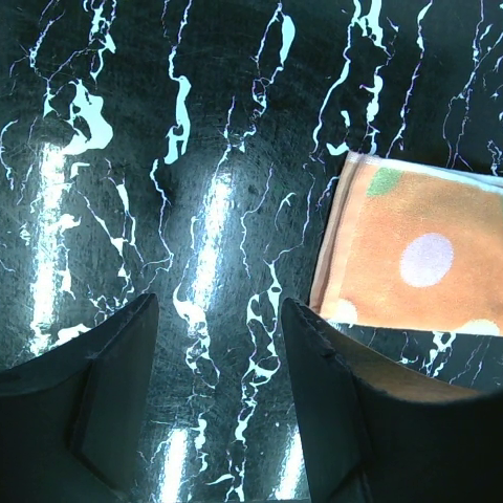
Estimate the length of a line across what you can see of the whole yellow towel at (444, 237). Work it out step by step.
True size: about 12.4 cm
Endpoints: (432, 329), (454, 172)
Size in pixels = sqrt((454 - 432)^2 + (329 - 172)^2) = 159 px
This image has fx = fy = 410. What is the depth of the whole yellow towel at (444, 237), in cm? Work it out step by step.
Depth = focal length * true size / size in pixels = 410 * 12.4 / 159 = 32.0 cm
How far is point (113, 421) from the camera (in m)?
0.094
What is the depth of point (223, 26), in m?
0.240
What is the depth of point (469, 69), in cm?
27.8
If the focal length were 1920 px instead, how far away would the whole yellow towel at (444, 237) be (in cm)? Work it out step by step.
Depth = focal length * true size / size in pixels = 1920 * 12.4 / 159 = 149.7 cm
